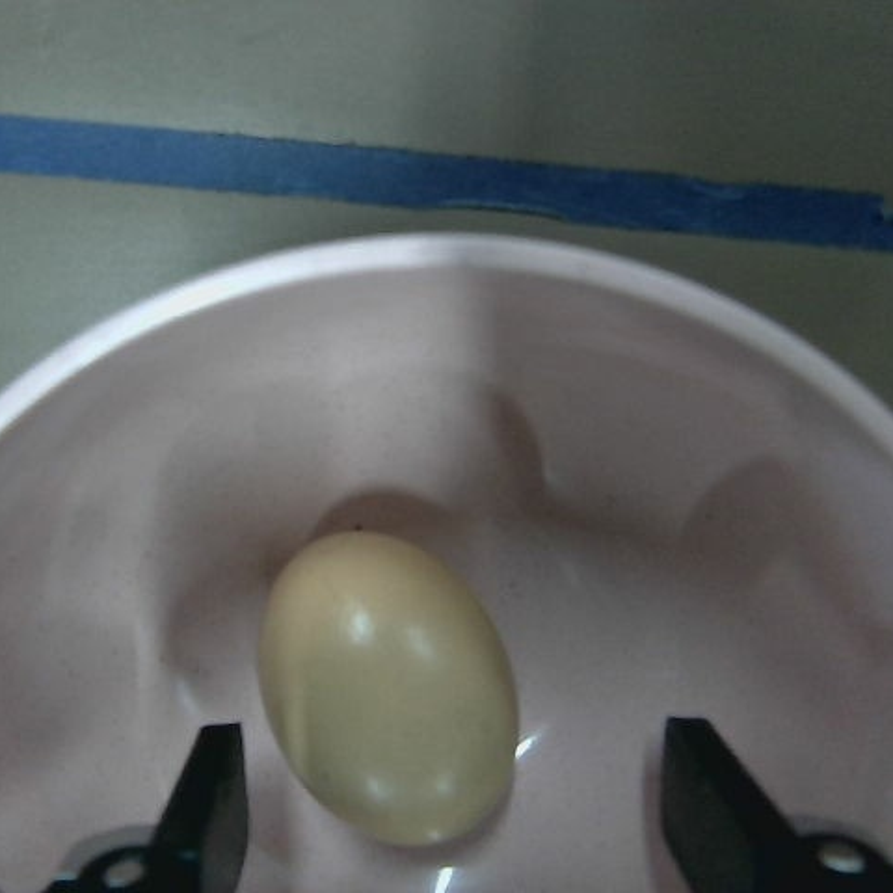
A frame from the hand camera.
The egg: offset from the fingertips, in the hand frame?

Left by 12 millimeters, up by 25 millimeters, back by 20 millimeters

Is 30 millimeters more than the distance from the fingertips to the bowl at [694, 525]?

No

